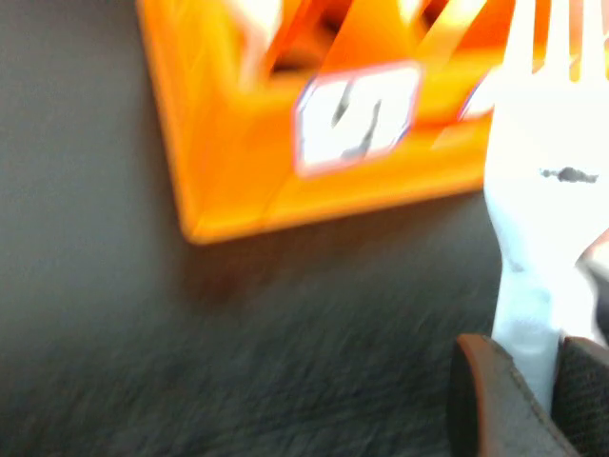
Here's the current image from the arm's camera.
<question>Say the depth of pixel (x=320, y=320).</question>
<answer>30.1 cm</answer>
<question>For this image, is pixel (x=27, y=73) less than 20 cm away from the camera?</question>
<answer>No</answer>
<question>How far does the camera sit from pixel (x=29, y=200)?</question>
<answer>28.1 cm</answer>
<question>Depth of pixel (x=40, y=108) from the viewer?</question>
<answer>29.6 cm</answer>
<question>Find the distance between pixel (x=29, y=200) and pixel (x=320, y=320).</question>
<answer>15.6 cm</answer>
